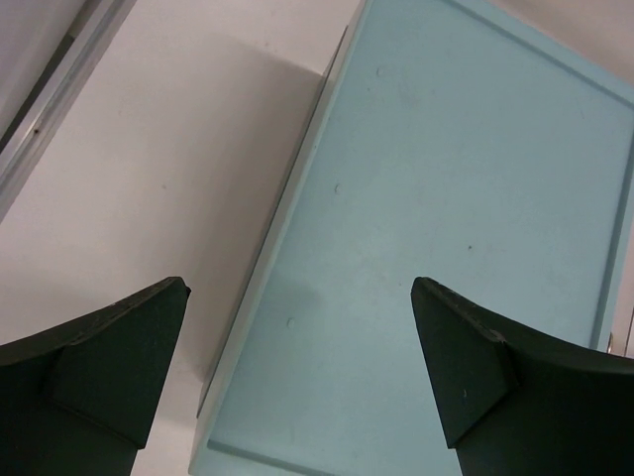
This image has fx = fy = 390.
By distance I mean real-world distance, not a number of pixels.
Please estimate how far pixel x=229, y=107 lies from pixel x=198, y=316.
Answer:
Around 7.9in.
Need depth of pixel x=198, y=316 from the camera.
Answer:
Roughly 13.8in.
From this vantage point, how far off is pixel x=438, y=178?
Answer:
9.4in or so.
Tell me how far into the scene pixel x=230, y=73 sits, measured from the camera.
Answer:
15.0in or so.
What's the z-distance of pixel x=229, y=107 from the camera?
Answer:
That's 14.8in.
